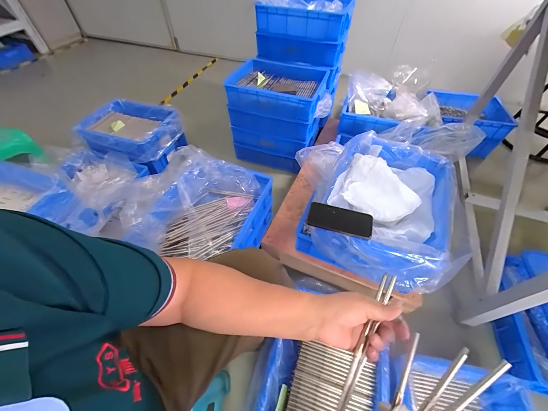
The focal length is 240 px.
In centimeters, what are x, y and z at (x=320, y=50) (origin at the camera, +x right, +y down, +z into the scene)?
(21.9, -72.8, 112.0)

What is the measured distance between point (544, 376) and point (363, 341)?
0.74 metres

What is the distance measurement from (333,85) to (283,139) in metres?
0.40

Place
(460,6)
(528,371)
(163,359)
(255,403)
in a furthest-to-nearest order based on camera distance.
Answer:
(460,6), (528,371), (255,403), (163,359)

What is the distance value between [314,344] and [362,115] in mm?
908

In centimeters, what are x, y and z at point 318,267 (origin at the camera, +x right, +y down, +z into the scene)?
(15.6, 21.7, 83.8)

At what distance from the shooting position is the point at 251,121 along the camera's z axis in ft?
3.67

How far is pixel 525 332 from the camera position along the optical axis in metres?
0.73

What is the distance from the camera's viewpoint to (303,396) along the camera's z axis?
2.134 ft

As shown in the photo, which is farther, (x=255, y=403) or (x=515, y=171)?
(x=515, y=171)

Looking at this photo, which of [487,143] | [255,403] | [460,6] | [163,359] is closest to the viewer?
[163,359]

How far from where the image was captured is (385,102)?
1.03 m

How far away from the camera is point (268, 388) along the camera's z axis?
61.6 cm

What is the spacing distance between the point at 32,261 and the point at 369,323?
39.8 centimetres

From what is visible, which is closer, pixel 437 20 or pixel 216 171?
pixel 216 171

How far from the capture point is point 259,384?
0.63 m

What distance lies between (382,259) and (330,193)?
211 mm

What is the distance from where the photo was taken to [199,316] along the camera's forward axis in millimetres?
344

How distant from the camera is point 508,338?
758 millimetres

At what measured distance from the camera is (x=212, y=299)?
338 millimetres

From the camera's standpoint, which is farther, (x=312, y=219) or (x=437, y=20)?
(x=437, y=20)

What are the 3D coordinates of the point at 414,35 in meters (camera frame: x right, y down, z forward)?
(0.979, -1.184, 1.651)

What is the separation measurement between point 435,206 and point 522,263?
0.47 m
